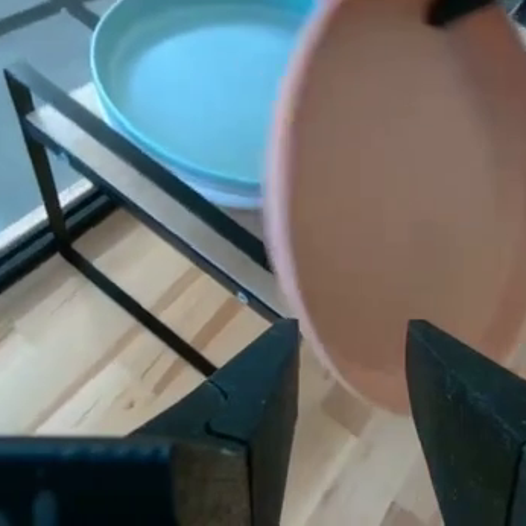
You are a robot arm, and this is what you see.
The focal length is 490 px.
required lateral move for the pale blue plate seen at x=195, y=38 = left
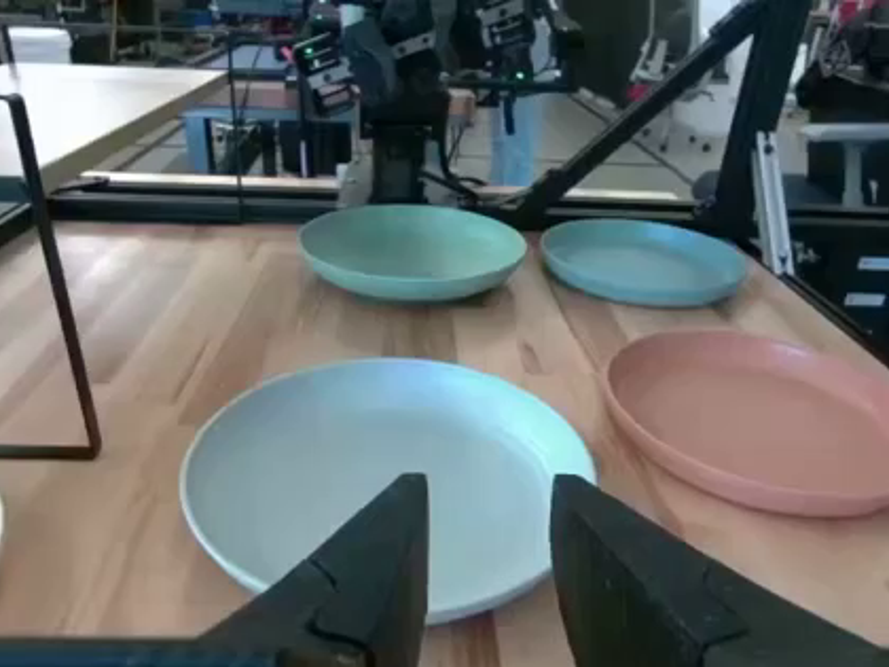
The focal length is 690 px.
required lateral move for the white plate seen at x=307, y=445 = left
